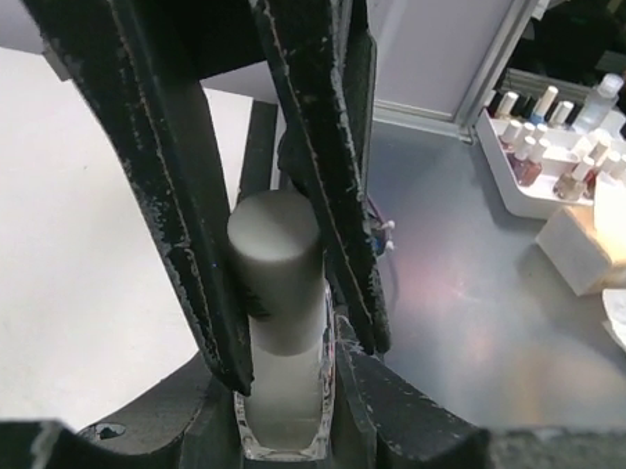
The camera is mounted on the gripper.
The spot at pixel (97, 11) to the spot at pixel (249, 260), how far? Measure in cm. 4.2
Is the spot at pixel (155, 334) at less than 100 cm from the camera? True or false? true
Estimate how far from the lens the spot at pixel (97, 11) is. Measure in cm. 7.1
